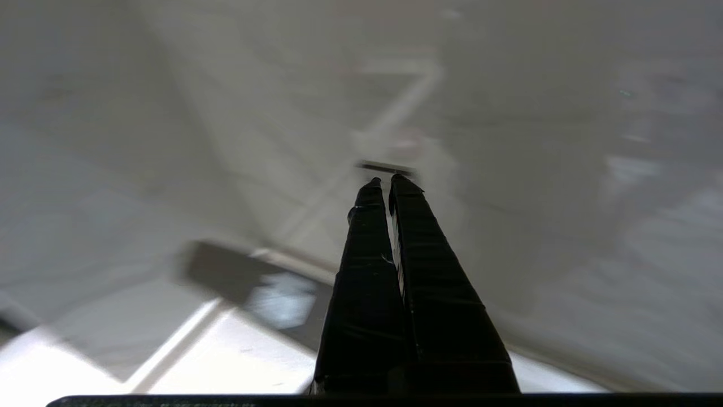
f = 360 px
> Which one's nearer, the surface at (65,275) or the surface at (13,94)?
The surface at (13,94).
> Between the surface at (682,119) and the surface at (93,355), which is further from where the shot was taken?
The surface at (93,355).
> Report the depth value at the surface at (503,322).
53.6 cm.
> What is the distance between the camera and the surface at (24,234)?
51.9 cm.
> The surface at (291,379): less than 100 cm from camera?
Yes.
> Checking: how far is the surface at (93,355) from the surface at (24,234)?
24.1 cm.
